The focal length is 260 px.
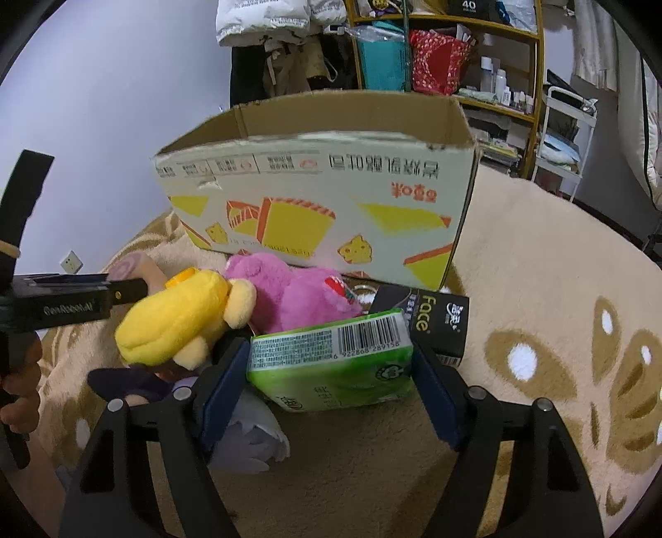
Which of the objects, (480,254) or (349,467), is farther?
(480,254)

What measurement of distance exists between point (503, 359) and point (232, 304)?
17.3 centimetres

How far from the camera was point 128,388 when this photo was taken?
0.08 m

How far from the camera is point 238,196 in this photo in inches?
6.57

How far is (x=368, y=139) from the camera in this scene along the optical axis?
0.11 meters

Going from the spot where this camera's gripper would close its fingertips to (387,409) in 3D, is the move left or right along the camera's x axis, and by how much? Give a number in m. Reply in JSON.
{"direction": "right", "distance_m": 0.033}

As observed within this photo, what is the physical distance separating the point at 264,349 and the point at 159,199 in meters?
1.16

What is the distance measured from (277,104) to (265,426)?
11.54 inches

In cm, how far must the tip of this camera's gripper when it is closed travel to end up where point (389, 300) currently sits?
5.2

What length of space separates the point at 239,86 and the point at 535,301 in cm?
108.3

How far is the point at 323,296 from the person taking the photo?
0.14 m

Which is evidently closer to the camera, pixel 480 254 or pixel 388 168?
pixel 388 168

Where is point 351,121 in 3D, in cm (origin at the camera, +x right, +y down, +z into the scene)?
(2.3, -15.8, 22.9)

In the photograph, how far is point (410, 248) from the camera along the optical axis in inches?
6.10

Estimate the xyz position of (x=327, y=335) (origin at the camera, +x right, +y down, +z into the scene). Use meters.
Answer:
(-0.001, 0.027, 0.111)

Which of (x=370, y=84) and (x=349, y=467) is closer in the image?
(x=349, y=467)

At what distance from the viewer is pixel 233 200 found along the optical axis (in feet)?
0.56

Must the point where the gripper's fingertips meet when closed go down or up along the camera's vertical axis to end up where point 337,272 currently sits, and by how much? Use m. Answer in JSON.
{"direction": "up", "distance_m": 0.039}

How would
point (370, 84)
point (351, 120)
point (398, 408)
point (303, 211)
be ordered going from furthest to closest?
point (370, 84), point (351, 120), point (303, 211), point (398, 408)

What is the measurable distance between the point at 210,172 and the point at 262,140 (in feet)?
0.18

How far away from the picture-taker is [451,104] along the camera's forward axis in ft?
0.57

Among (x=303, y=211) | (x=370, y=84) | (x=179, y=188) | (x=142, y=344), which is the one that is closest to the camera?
(x=142, y=344)

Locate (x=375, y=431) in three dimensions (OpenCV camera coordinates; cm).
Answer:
(2.7, 9.1, 12.7)

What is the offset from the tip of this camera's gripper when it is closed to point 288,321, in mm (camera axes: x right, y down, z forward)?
(-26, -9, 18)

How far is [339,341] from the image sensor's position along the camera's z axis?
10.7 centimetres

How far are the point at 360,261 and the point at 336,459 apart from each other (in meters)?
0.13

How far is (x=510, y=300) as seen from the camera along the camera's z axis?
0.540 feet
